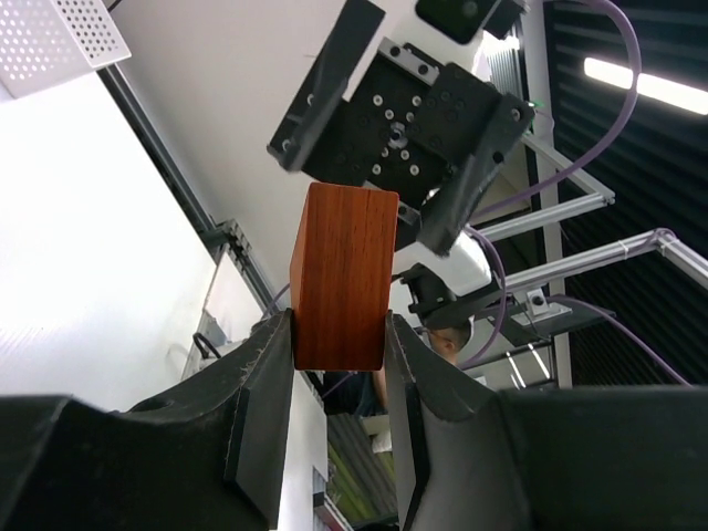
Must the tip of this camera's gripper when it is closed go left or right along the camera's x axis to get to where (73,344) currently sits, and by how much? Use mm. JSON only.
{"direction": "left", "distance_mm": 299}

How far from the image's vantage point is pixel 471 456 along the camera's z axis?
0.149 ft

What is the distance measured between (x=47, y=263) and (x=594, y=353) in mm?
4863

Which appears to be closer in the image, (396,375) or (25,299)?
(396,375)

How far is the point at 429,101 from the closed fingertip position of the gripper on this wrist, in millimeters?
169

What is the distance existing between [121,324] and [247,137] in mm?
541

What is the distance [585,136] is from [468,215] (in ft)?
12.482

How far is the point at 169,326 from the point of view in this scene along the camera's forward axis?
0.649m

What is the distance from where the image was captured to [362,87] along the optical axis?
0.874ft

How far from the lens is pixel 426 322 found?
0.611 meters

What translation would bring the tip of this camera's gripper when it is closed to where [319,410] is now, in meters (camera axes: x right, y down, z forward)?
(-0.103, 0.387, 1.062)

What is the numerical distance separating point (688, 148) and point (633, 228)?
77.7 centimetres

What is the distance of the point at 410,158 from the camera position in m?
0.277

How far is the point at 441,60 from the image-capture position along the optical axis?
0.268m

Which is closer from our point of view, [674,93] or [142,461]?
[142,461]

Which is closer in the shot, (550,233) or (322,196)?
(322,196)

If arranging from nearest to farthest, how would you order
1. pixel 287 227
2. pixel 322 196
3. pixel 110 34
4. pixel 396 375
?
1. pixel 396 375
2. pixel 322 196
3. pixel 110 34
4. pixel 287 227

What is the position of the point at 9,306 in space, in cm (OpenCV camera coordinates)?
(-32.6, 3.8, 40.1)

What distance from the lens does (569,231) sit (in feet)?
13.955

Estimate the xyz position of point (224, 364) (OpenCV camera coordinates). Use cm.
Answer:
(-3.0, 2.2, 9.6)

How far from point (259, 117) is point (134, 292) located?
0.496 m

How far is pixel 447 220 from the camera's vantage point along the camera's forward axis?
205 millimetres

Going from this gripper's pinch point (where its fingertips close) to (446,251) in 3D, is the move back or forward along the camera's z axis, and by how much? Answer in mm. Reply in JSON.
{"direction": "forward", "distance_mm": 52}

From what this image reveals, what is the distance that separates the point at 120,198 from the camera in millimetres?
626

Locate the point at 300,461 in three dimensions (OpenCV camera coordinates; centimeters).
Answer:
(-12.8, 43.4, 95.5)

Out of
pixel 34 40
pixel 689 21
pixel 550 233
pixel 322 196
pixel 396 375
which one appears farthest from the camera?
pixel 550 233

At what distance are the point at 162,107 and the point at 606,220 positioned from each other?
364.0 cm
